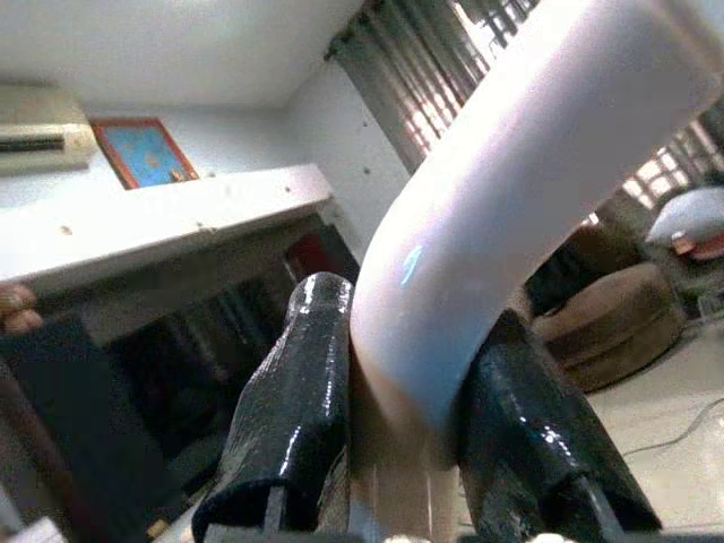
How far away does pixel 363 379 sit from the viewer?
0.07 m

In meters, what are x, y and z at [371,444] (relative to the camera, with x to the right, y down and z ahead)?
(0.001, 0.027, 0.071)

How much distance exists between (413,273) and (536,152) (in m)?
0.02

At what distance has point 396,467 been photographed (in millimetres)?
72

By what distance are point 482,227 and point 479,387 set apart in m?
0.02

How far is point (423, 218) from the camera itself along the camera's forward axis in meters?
0.06

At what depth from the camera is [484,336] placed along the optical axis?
0.07 m

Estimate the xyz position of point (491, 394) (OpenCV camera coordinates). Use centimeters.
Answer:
(1.7, 1.7, 6.1)

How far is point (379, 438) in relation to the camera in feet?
0.23

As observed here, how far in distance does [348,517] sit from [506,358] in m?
0.04

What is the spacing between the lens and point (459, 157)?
6.2 cm

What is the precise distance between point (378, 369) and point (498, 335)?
0.02 meters

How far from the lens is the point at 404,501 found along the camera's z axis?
7.4 centimetres

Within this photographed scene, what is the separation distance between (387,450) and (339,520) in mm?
13

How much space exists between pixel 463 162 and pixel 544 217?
1.3 centimetres

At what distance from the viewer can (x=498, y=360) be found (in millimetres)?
63

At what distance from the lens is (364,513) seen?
7.6cm

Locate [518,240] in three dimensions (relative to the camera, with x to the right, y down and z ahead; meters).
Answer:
(0.021, -0.003, 0.061)
